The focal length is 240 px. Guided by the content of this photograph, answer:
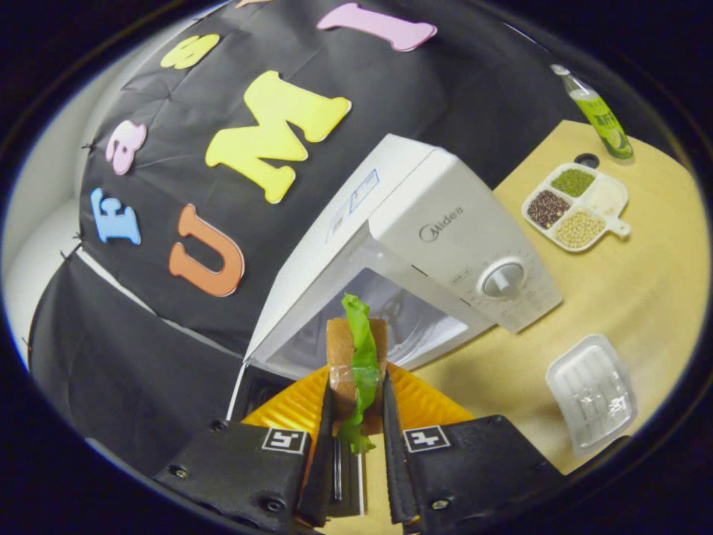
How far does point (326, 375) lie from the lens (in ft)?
0.40

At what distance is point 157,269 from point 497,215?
107.4 cm

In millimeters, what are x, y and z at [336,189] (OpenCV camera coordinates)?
(-50, -223, 564)

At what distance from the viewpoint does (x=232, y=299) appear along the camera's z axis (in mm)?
786

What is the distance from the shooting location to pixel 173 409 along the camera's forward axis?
1.891 feet

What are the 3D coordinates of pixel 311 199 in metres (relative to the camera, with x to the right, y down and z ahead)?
(-0.114, -0.199, 0.580)

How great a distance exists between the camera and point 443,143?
46.5cm

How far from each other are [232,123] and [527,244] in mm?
688

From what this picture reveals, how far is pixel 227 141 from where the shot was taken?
0.48 meters

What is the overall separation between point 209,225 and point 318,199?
1.188ft

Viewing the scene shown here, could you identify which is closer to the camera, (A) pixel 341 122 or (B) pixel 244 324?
(A) pixel 341 122

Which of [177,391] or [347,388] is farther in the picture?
[177,391]

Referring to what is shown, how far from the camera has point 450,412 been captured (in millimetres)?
80

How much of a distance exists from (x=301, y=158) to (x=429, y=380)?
599 mm

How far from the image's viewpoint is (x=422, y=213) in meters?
0.13

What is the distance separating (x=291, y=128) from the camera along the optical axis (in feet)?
1.55

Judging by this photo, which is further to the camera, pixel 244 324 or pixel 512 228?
pixel 244 324
